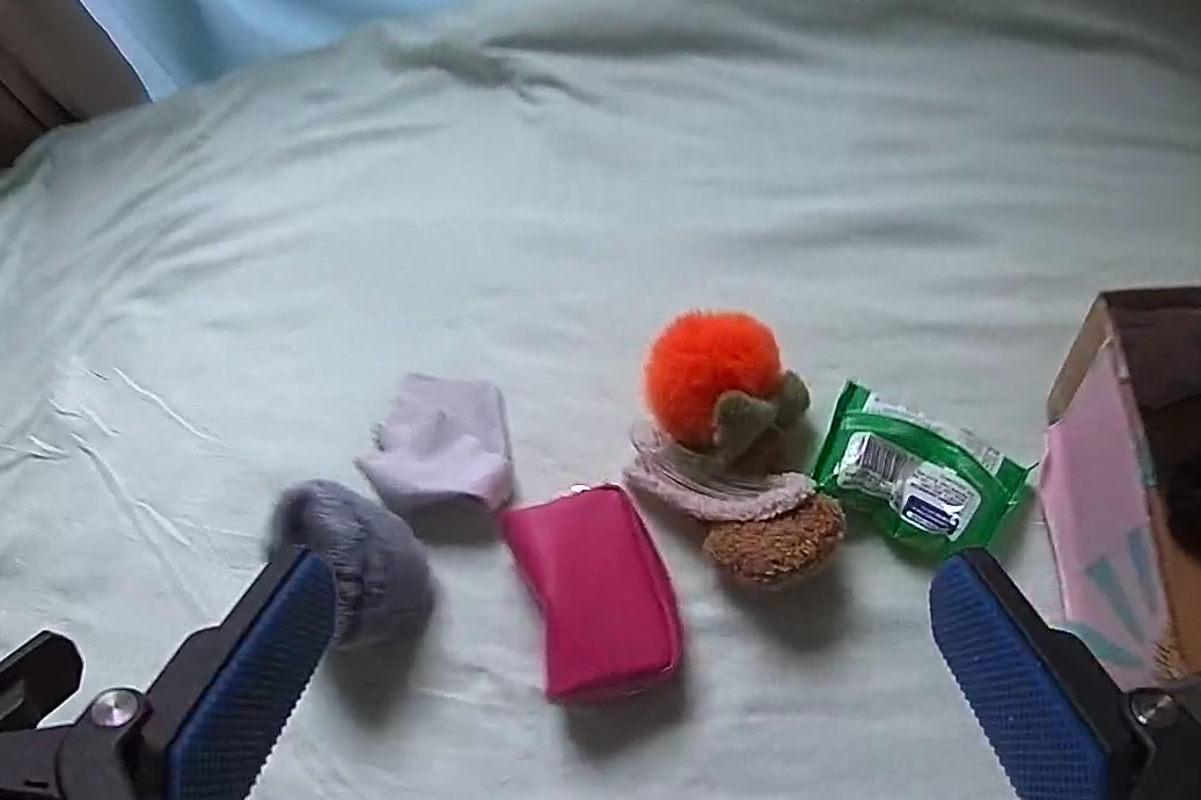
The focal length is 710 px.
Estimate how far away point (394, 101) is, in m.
0.615
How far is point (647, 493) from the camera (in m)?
0.370
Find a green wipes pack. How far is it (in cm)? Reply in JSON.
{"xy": [938, 490], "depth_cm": 31.1}
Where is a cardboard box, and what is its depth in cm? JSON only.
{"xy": [1163, 374], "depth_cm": 29.2}
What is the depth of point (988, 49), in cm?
49.6
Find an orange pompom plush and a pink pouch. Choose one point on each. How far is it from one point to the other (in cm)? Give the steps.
Orange pompom plush: pixel (719, 384), depth ≈ 33.4 cm
Pink pouch: pixel (584, 552), depth ≈ 31.9 cm
Difference across the image ≈ 9.9 cm
Depth difference = 33.4 − 31.9 = 1.5 cm
Straight-line distance = √(difference across the image² + depth difference²) = √(9.9² + 1.5²) = 10.0 cm
